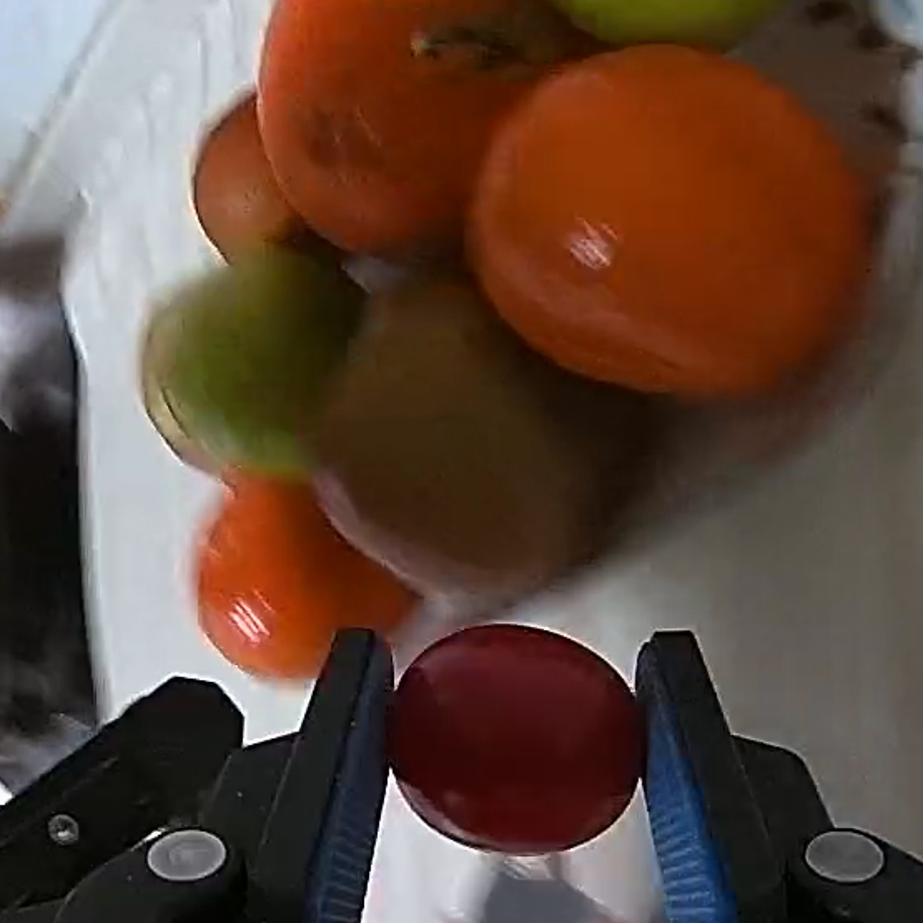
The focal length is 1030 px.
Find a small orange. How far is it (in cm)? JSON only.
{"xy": [669, 225], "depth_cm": 14.4}
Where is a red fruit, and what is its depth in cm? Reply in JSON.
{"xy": [513, 727], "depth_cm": 10.9}
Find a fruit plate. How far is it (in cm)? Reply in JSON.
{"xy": [853, 45], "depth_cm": 15.9}
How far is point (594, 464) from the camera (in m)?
0.192
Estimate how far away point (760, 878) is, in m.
0.072
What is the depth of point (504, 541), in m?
0.191
